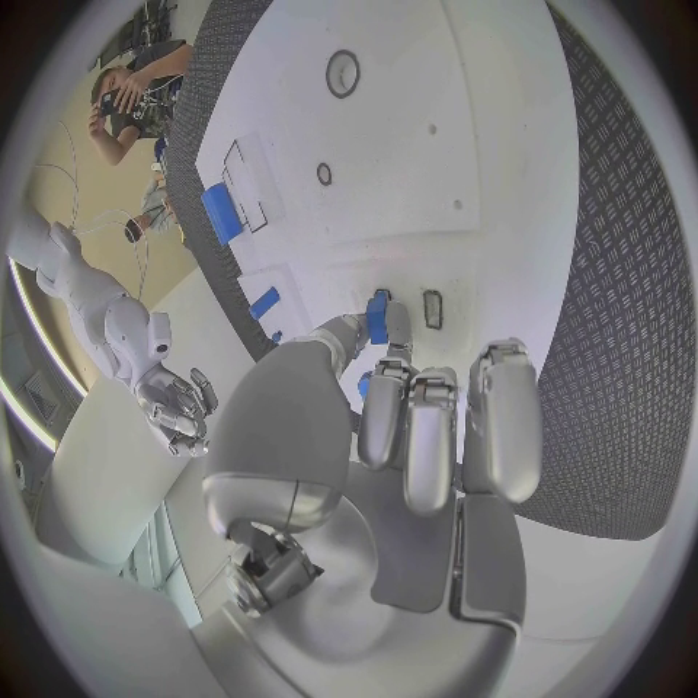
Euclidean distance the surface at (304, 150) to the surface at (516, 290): 0.149 meters.
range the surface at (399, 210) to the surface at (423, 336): 0.071 meters.
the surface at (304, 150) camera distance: 0.106 meters.
